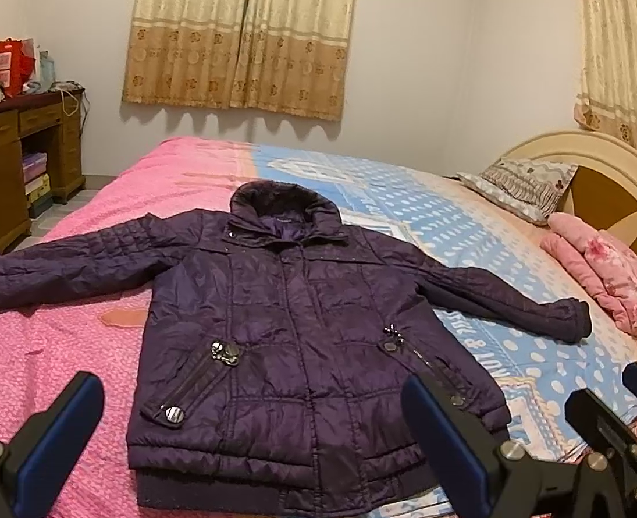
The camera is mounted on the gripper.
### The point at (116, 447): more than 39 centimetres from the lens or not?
No.

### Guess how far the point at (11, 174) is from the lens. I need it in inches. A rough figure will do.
49

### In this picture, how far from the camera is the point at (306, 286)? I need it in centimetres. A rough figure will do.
50

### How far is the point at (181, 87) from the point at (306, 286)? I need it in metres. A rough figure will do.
2.11

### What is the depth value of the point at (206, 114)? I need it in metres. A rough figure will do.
2.19

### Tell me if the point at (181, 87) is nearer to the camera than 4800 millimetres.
Yes.

